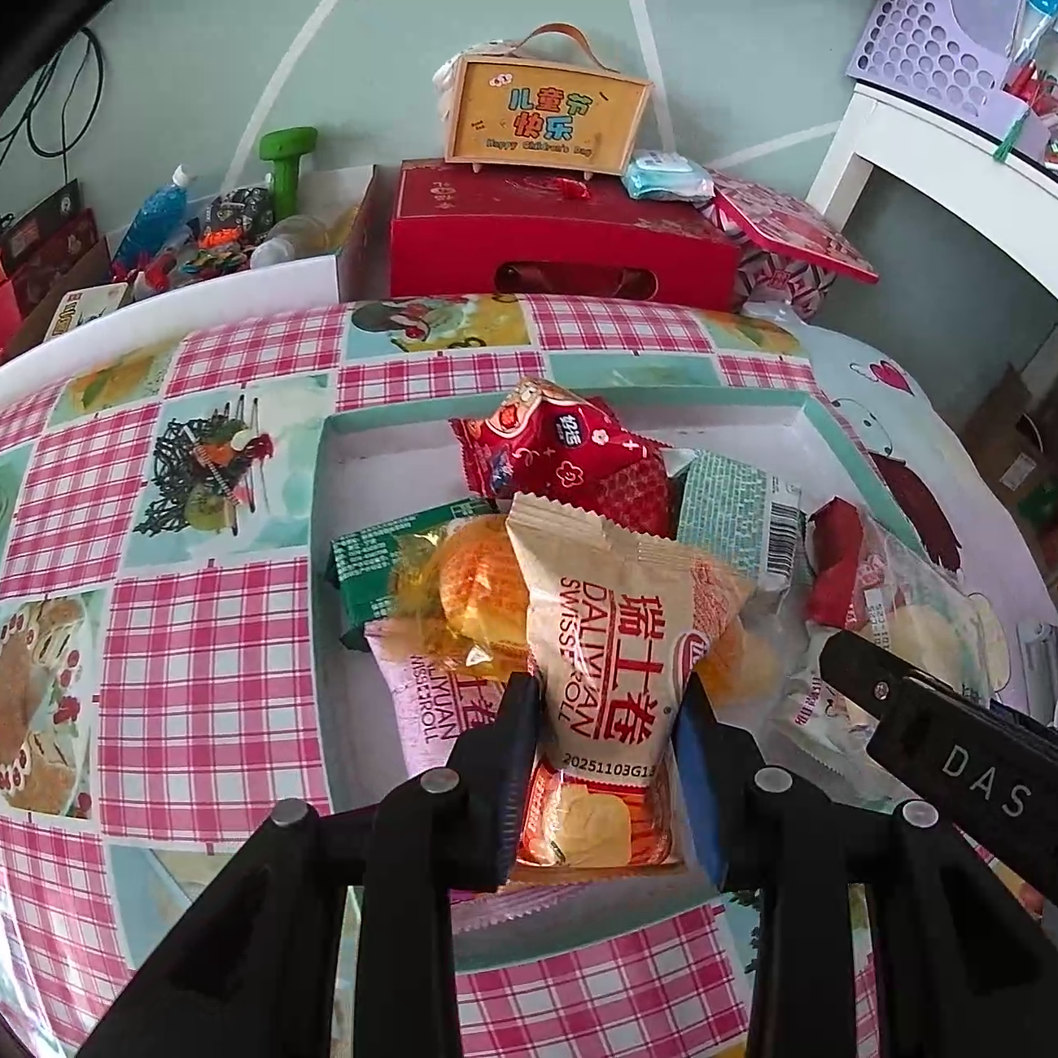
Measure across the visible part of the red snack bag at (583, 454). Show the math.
Real span ≈ 10.0 cm
Edge pixels: (451, 426), (666, 473)
Apparent span = √((666 − 451)² + (473 − 426)²) = 220 px
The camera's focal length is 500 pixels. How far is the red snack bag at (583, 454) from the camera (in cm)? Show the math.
Depth = focal length × real span / apparent span = 500 × 10.0 / 220 = 22.7 cm
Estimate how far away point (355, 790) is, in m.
0.14
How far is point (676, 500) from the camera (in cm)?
21.1
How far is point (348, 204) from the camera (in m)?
0.43
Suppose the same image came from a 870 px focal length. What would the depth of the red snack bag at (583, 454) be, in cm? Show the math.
Depth = focal length × real span / apparent span = 870 × 10.0 / 220 = 39.5 cm
